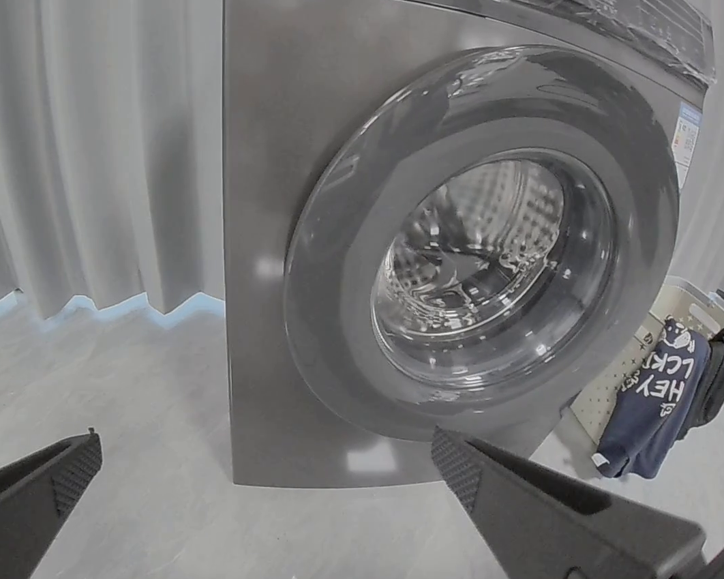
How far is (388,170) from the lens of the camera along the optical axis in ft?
0.946

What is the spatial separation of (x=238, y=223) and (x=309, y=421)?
30.6 cm

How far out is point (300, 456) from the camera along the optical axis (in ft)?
1.754

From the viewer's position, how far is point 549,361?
0.471m

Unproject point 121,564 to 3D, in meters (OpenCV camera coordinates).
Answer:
(-0.345, 0.458, 0.400)

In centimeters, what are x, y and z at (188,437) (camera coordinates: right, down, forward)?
(-33.4, 31.1, 63.6)

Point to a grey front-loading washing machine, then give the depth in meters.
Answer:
[423,187], 0.313 meters

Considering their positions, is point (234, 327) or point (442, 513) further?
point (442, 513)

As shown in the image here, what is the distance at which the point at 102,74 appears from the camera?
56.5 centimetres

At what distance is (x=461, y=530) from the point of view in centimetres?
60.5

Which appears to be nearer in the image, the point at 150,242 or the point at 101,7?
the point at 101,7

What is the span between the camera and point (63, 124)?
570 mm

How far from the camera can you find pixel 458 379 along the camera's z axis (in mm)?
493

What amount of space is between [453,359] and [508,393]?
0.092m

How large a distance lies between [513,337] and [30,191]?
1088 mm

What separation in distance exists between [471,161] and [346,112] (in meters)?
0.121

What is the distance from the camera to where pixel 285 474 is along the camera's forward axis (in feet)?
1.844
